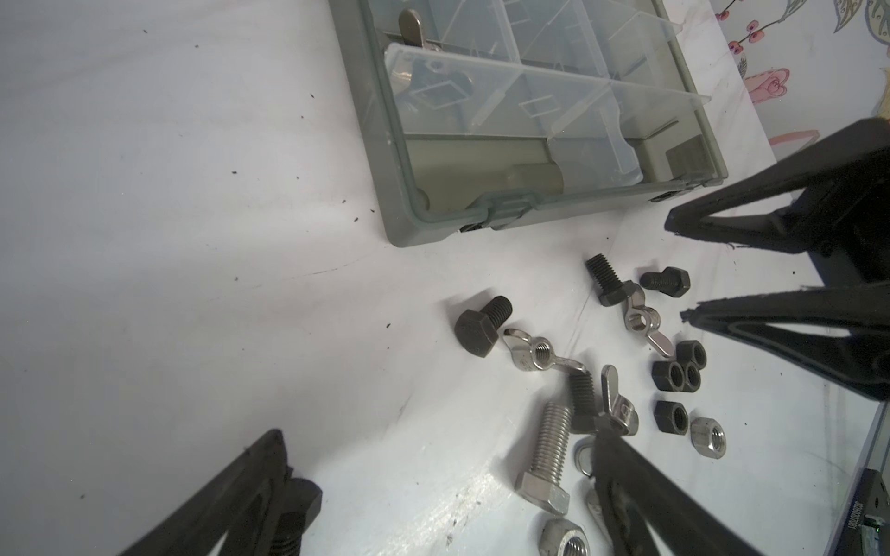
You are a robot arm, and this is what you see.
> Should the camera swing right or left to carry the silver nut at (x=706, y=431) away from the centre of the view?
Left.
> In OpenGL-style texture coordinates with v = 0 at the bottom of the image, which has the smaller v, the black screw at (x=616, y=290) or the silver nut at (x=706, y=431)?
The silver nut.
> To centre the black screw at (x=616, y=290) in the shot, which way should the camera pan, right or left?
Right.
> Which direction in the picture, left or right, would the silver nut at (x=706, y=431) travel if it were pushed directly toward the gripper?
Left.
